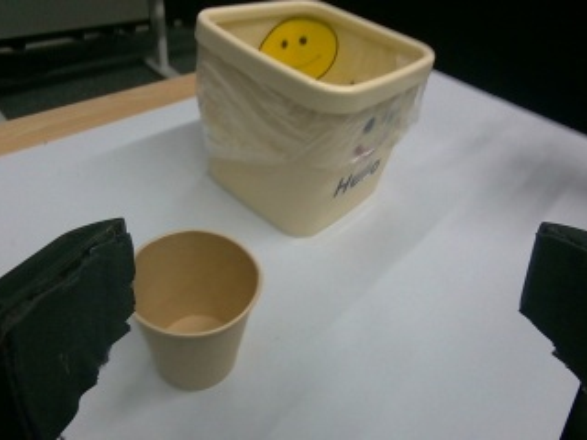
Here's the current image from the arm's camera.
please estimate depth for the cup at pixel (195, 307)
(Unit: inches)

11 in

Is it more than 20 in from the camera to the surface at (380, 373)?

nope

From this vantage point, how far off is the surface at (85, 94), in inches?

67 in

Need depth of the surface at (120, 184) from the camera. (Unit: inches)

15 in

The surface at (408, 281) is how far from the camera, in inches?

14 in

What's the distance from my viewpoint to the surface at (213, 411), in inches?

10 in

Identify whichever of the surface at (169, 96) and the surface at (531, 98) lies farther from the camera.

the surface at (531, 98)

